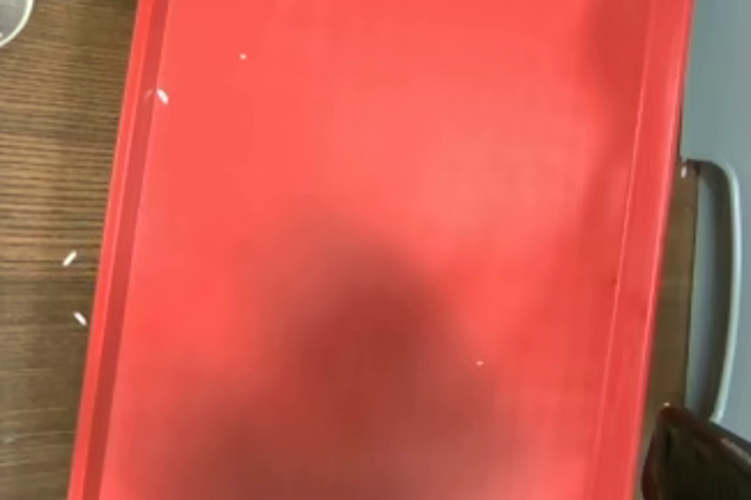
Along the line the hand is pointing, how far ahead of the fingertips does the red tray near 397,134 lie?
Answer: 240 mm
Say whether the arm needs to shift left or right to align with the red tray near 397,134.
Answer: right
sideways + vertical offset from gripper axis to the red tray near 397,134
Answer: right by 49 mm, down by 56 mm
